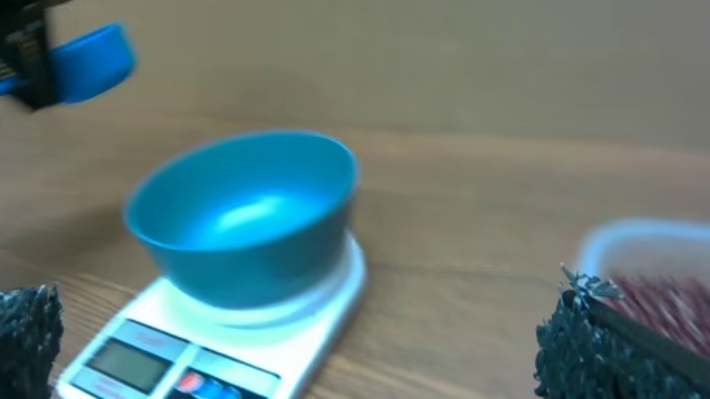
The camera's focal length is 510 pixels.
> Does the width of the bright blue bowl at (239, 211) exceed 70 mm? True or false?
true
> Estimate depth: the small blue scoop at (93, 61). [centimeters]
41.0
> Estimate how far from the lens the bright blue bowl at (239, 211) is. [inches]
17.1
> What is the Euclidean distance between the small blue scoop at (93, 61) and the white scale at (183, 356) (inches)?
9.4
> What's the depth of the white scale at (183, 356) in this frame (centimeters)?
32.6
